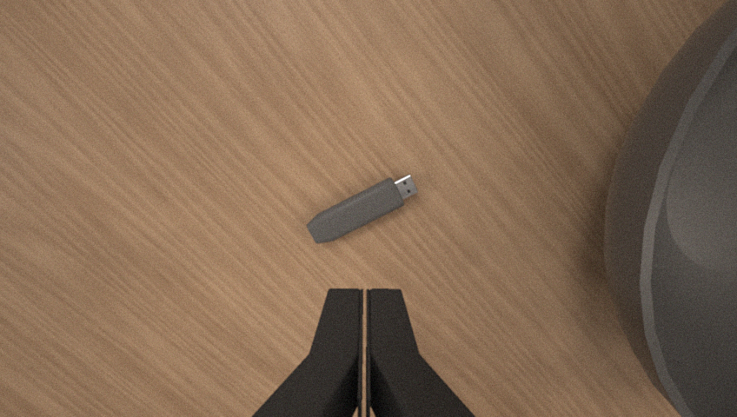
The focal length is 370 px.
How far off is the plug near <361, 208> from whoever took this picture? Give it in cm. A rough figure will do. ~14 centimetres.
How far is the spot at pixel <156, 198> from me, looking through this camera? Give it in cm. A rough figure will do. ~14 centimetres.
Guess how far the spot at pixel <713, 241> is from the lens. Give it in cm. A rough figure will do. ~16 centimetres.
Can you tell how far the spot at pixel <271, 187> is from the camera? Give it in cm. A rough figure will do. ~14 centimetres.
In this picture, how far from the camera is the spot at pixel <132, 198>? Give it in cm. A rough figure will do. ~14 centimetres.
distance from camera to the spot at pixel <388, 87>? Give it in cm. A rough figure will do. ~14 centimetres.
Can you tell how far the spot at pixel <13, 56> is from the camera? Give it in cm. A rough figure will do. ~13 centimetres.
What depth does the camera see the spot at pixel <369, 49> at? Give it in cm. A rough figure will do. ~14 centimetres.
